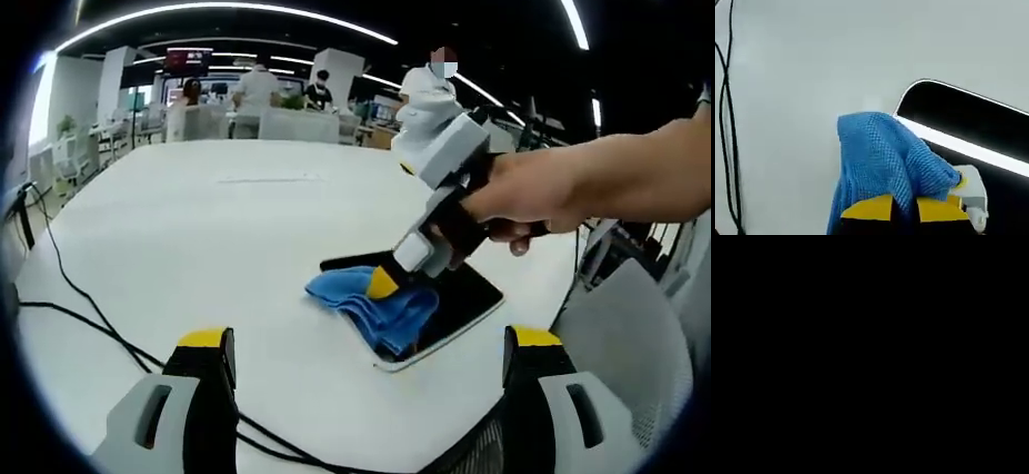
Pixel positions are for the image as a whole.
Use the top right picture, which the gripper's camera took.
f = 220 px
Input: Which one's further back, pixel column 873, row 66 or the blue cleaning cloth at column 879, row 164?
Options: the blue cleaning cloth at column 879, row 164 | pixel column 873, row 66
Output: pixel column 873, row 66
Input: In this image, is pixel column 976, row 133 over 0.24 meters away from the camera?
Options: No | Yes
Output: No
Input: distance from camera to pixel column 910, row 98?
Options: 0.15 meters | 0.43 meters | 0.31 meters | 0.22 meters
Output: 0.15 meters
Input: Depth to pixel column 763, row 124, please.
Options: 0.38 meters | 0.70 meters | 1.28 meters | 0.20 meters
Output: 0.20 meters
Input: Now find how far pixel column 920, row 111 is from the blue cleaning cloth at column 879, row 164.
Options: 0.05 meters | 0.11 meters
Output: 0.05 meters
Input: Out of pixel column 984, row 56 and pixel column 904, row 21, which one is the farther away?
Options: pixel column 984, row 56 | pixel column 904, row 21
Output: pixel column 904, row 21
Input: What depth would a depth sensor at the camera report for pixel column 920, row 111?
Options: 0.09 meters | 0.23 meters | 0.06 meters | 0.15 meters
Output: 0.15 meters
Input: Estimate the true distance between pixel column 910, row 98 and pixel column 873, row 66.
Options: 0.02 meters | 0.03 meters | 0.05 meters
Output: 0.05 meters
